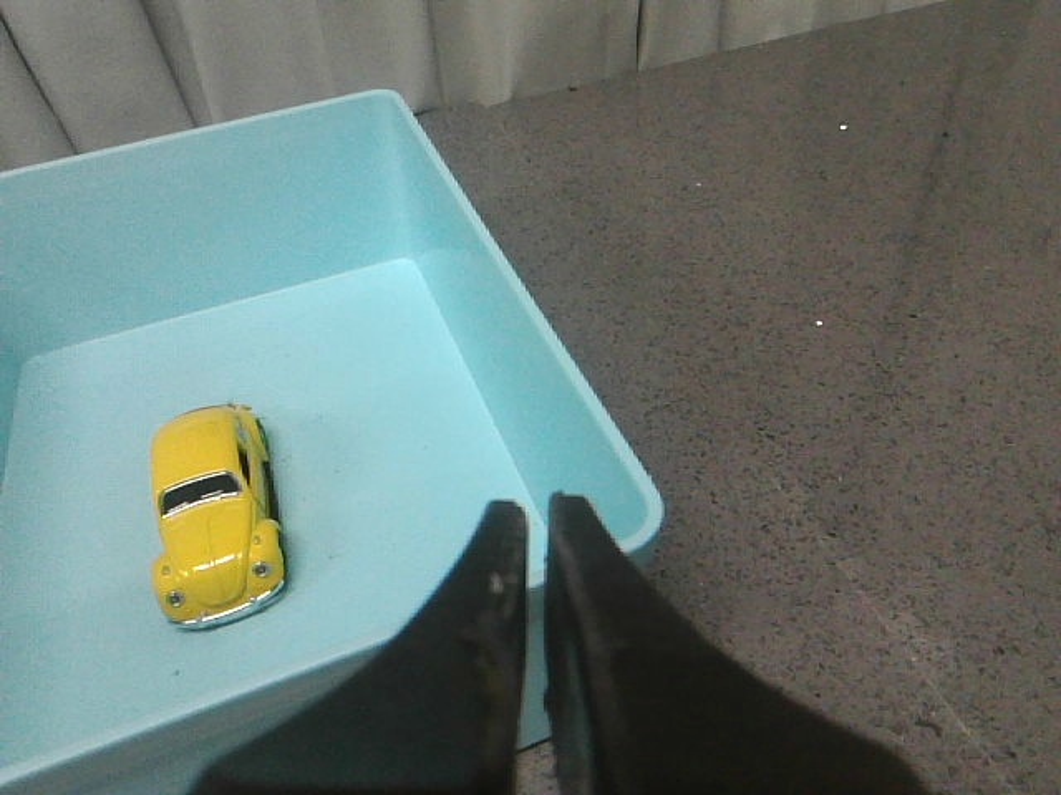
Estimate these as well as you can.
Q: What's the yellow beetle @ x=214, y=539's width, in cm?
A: 4.7 centimeters
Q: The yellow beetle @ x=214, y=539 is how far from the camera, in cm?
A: 30.6 centimeters
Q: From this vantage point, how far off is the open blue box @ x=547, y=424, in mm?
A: 289 millimeters
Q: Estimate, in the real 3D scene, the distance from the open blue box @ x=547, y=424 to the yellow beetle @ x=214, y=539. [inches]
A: 5.2 inches
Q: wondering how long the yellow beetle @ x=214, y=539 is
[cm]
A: 8.9 centimeters
